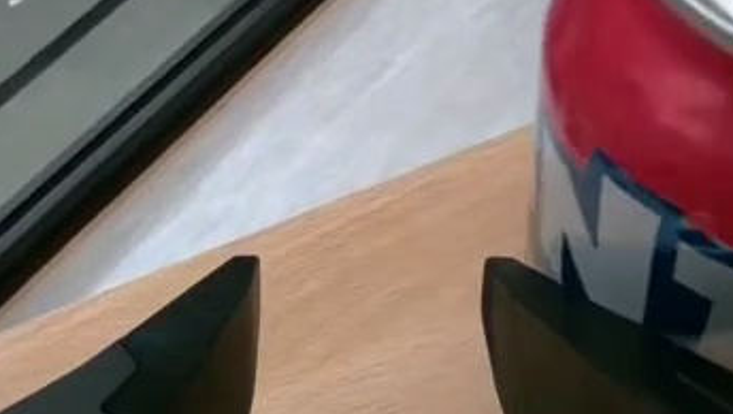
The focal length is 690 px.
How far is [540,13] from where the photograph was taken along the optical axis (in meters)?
0.289

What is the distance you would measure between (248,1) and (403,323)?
0.183m

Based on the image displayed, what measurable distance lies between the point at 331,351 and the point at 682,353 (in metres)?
0.105

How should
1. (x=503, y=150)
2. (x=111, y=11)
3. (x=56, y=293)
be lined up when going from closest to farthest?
(x=503, y=150) → (x=56, y=293) → (x=111, y=11)

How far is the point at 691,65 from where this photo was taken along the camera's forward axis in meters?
0.070

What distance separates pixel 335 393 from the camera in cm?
16.3

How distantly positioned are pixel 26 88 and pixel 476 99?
162.4 centimetres

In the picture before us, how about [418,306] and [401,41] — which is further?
[401,41]

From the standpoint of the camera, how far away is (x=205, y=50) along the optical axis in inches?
11.19

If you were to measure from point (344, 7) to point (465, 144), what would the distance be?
0.096m

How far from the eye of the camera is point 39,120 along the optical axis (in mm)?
1545

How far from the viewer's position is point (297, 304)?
0.177 metres

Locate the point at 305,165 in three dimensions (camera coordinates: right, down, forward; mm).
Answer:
(-24, -16, 261)

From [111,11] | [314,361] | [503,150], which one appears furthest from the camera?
[111,11]

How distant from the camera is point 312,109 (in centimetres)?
27.6

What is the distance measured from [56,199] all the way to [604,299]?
0.215 metres

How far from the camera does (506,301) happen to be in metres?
0.099

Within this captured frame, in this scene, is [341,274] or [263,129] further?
[263,129]

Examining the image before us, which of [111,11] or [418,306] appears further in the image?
[111,11]

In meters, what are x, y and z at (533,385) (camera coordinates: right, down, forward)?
(0.021, 0.022, 0.091)

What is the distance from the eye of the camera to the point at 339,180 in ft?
0.835

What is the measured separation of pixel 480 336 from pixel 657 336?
8.9 cm

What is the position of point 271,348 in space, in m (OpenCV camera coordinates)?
(-0.024, 0.035, 0.171)
